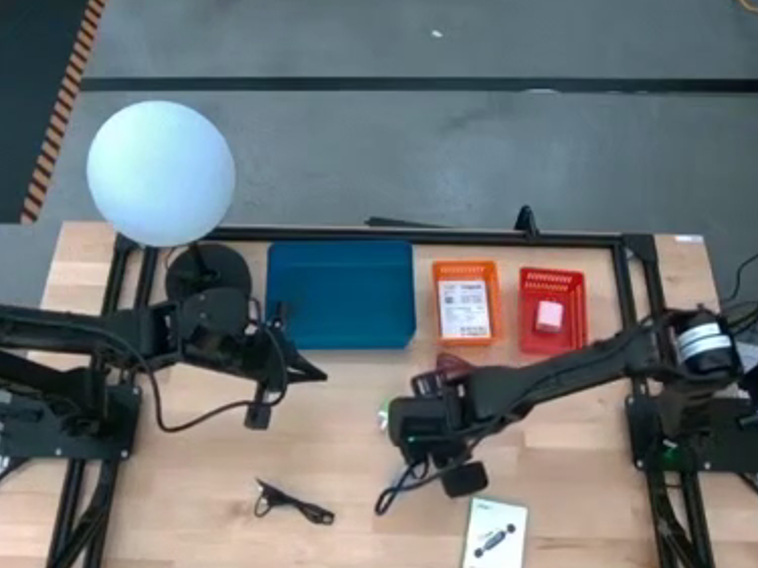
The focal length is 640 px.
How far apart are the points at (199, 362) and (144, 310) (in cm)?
9.4
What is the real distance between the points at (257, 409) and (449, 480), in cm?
29.3
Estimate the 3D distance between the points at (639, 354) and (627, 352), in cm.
1.2
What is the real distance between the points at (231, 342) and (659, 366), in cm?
51.2
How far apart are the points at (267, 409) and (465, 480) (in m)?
0.302
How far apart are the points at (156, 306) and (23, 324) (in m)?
0.152
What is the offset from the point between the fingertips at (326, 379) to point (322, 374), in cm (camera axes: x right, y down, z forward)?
-0.5, -0.6, -0.9
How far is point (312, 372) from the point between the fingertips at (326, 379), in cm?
2.3
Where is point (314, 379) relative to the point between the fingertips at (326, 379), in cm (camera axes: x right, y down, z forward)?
-1.6, -0.1, -1.7
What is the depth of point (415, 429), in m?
0.823
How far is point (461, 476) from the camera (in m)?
0.923
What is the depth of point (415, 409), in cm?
81.4
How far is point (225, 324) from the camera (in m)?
0.761
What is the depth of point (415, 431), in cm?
82.4
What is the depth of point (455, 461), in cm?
93.6
